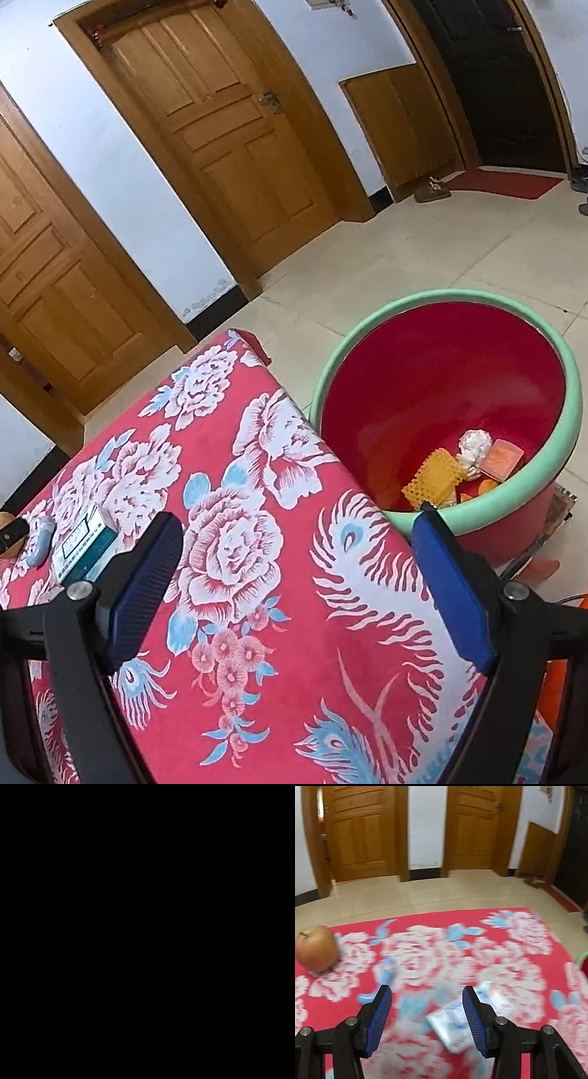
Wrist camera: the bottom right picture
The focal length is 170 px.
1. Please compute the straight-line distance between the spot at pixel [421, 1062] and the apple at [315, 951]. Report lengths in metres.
0.187
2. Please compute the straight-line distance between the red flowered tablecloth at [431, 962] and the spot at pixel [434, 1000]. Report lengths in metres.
0.060
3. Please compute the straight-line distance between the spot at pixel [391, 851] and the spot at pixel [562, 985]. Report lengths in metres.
1.835
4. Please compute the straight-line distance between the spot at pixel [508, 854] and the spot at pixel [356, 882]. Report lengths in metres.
1.905
